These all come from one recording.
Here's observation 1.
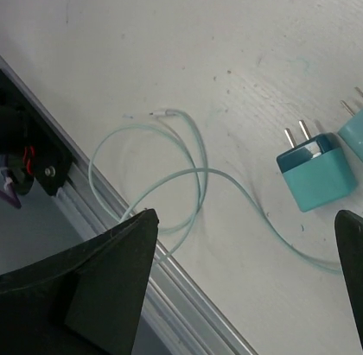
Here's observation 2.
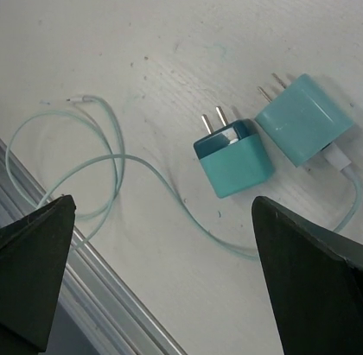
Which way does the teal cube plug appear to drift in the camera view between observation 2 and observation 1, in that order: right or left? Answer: Right.
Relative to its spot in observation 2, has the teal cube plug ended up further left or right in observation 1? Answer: Right.
